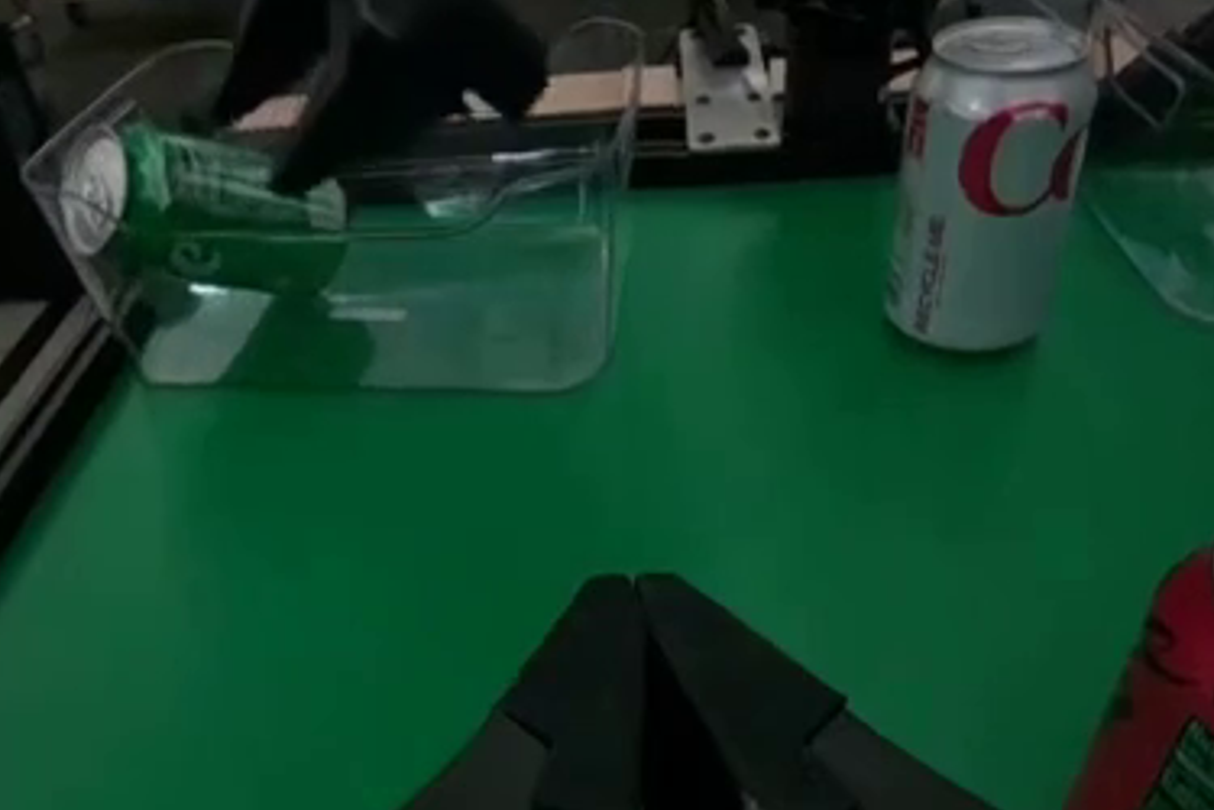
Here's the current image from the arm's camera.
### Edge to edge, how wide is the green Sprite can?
approx. 0.062 m

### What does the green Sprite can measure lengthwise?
approx. 0.130 m

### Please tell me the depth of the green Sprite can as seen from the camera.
approx. 0.453 m

